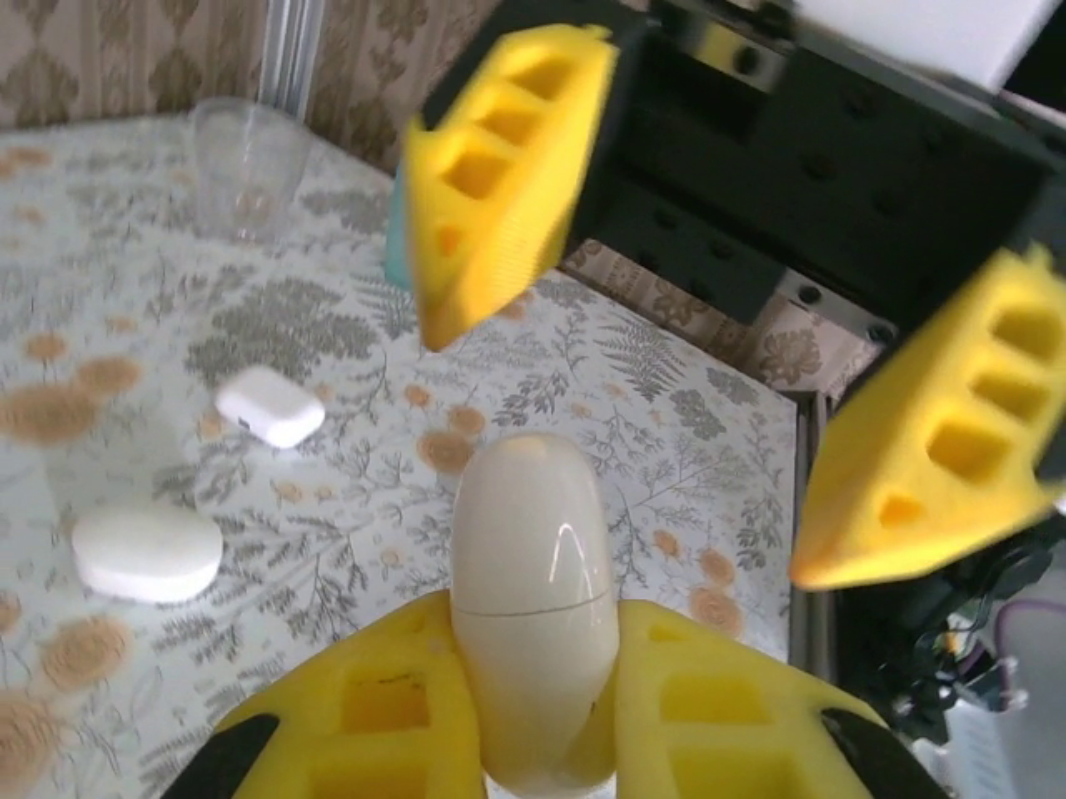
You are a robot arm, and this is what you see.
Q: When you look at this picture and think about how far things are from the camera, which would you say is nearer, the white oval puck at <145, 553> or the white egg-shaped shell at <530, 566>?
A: The white egg-shaped shell.
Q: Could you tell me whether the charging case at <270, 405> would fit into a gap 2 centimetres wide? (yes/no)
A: No.
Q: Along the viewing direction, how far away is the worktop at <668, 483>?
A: 50.0 centimetres.
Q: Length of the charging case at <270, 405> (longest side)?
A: 5.6 centimetres.
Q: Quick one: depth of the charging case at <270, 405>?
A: 37.5 centimetres.
